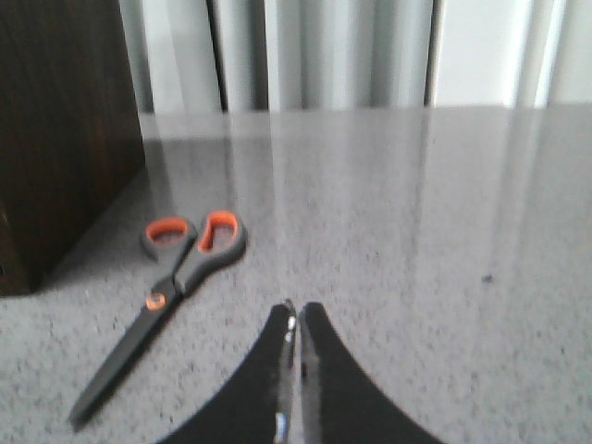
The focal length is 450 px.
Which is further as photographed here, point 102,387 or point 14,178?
point 14,178

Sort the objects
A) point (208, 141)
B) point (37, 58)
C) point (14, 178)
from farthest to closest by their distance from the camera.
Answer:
point (208, 141)
point (37, 58)
point (14, 178)

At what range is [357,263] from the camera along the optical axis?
315mm

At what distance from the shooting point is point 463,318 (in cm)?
25.8

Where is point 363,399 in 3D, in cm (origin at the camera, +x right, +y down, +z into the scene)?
(1.0, 2.9, 7.2)

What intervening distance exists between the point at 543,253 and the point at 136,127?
39.8cm

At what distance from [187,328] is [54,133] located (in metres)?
0.170

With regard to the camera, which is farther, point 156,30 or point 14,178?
point 156,30

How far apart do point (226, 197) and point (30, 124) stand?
17.8 centimetres

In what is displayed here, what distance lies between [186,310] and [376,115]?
52.2 cm

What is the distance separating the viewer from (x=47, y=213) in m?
0.305

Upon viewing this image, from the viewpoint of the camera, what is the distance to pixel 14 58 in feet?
0.886

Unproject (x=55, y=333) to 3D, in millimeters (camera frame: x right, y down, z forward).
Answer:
(-136, 67, 254)

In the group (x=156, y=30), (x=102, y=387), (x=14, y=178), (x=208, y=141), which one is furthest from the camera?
(x=156, y=30)

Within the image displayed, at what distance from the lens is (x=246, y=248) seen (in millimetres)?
339

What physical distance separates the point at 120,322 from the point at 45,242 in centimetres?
8.8

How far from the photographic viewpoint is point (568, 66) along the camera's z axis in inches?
27.15

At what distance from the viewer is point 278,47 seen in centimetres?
69.3

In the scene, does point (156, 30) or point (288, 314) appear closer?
point (288, 314)

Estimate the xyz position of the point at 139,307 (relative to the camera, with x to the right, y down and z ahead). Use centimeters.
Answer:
(-9.7, 5.7, 27.4)

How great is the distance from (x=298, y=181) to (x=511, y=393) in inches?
11.64

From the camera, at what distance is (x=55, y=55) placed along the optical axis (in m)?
0.317

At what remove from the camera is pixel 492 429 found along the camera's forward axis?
0.628 feet
